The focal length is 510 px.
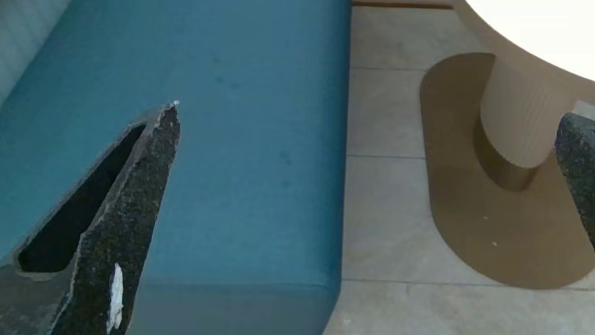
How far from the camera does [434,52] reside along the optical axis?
4.395 feet

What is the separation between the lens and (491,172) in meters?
1.058

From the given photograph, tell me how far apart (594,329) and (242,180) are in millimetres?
694

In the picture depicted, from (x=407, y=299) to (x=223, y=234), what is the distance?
479 millimetres

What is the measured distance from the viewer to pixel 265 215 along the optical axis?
60.7cm

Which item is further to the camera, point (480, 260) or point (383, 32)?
point (383, 32)

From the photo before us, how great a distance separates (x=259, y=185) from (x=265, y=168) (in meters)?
0.028

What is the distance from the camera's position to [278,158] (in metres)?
0.661

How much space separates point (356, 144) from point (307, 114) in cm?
47.5

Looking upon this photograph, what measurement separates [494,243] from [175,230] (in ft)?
2.146

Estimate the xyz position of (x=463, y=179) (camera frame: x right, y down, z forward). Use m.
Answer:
(0.358, 0.026, 1.075)

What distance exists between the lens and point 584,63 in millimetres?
345

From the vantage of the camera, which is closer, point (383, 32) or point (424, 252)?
point (424, 252)

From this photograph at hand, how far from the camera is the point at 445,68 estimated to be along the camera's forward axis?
128.6cm

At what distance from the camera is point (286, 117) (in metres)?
0.705

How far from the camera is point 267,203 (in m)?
0.617

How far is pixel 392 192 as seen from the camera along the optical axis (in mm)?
1078

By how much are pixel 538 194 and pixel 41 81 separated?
0.954 m

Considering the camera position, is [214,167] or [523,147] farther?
[523,147]

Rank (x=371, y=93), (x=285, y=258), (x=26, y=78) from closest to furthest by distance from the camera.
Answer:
(x=285, y=258) < (x=26, y=78) < (x=371, y=93)

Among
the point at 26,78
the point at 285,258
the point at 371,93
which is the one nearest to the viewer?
the point at 285,258

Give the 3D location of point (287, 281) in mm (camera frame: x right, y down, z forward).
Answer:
(-10, 125, 564)

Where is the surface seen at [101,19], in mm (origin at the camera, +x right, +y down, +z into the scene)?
(-344, -262, 894)
